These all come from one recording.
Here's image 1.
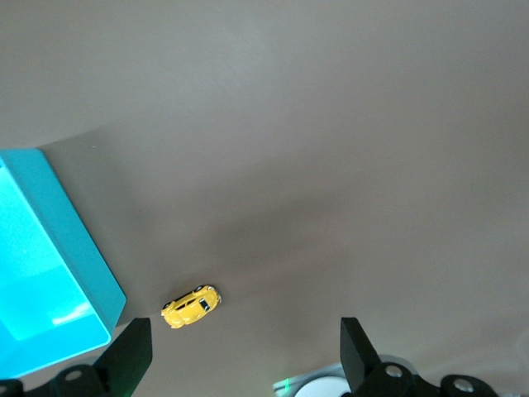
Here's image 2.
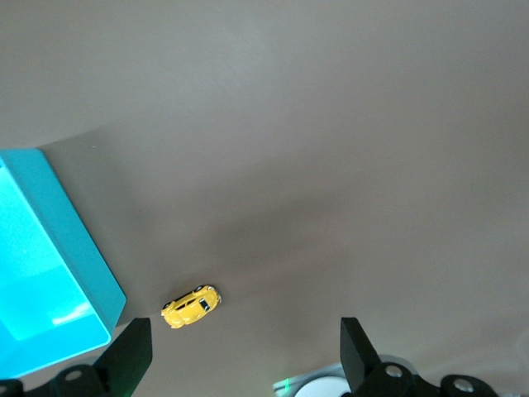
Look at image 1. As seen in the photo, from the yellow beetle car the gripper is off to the right.
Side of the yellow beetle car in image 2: left.
